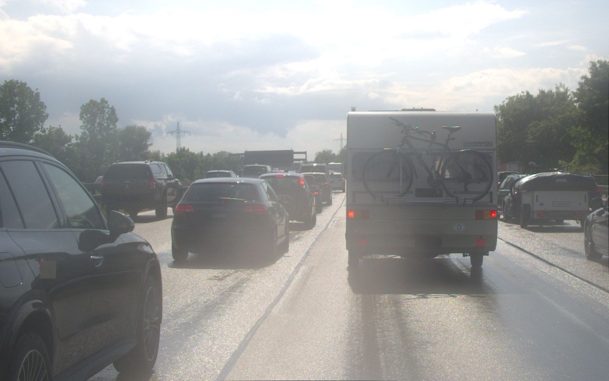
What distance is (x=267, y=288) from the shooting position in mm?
14100

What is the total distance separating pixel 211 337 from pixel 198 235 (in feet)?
24.1

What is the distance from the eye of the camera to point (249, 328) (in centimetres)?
1058

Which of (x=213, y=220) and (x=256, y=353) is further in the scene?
(x=213, y=220)

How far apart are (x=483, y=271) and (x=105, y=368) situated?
9.23m

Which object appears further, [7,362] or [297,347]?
[297,347]

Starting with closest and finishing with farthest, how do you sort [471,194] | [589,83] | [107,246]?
[107,246] → [471,194] → [589,83]

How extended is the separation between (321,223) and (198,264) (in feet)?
37.0

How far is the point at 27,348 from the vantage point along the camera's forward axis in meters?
5.28

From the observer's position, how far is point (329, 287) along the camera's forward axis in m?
14.5

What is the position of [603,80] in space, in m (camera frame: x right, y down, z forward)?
(19.20, -6.74, 69.27)

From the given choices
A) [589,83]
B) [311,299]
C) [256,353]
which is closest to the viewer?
[256,353]

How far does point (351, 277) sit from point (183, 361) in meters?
6.99

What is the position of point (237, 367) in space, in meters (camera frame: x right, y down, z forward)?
(-0.50, 1.39, 8.39)

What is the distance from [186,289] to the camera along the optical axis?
45.4 feet

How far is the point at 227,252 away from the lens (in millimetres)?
17609

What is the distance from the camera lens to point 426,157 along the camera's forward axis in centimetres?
1484

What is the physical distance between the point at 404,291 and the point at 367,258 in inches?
54.7

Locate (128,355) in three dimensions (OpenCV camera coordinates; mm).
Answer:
(-1150, 1109, 7204)

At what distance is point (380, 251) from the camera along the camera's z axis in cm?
1538

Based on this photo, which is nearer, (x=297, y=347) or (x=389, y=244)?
(x=297, y=347)

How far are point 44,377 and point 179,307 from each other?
22.0 ft

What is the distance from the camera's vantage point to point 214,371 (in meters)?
8.35
